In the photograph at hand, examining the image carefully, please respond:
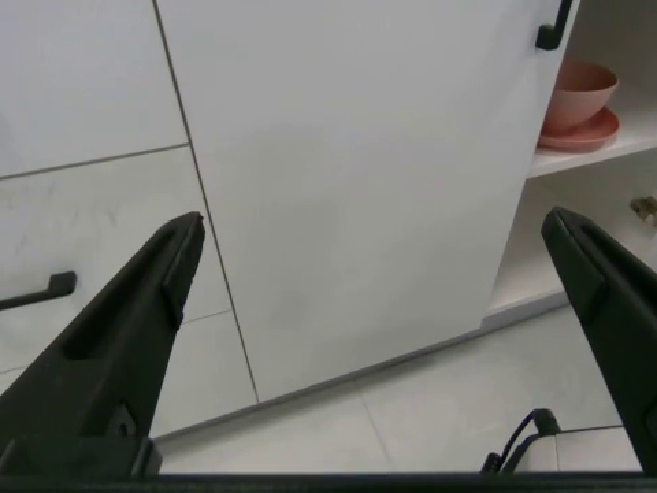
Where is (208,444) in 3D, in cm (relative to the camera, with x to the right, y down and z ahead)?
(-19.0, 31.5, 71.0)

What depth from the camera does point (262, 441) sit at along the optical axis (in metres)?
0.71

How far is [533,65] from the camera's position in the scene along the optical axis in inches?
17.85

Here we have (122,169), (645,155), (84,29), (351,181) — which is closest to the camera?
(84,29)

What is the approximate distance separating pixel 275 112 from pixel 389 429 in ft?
1.80

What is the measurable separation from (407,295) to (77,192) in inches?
16.22

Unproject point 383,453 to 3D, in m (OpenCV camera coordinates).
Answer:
(0.087, 0.327, 0.694)

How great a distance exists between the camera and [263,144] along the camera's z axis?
0.40 meters

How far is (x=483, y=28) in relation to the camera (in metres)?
0.41

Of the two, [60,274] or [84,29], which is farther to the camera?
[60,274]

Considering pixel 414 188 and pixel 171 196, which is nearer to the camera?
pixel 171 196

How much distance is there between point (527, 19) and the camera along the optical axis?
16.49 inches

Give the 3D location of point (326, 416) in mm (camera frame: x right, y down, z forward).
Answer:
(-3, 284, 739)

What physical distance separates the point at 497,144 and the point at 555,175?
0.55 m

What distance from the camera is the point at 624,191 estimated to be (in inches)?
32.26

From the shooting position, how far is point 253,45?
13.81 inches

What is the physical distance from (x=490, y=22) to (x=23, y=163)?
41.4 cm

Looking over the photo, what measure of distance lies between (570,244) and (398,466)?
0.66 meters

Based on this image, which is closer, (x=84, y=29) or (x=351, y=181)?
(x=84, y=29)

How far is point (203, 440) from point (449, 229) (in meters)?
0.51

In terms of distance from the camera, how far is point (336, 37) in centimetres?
36.8

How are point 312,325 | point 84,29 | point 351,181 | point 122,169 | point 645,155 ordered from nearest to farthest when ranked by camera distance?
point 84,29
point 122,169
point 351,181
point 312,325
point 645,155

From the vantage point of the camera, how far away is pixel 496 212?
1.892 feet
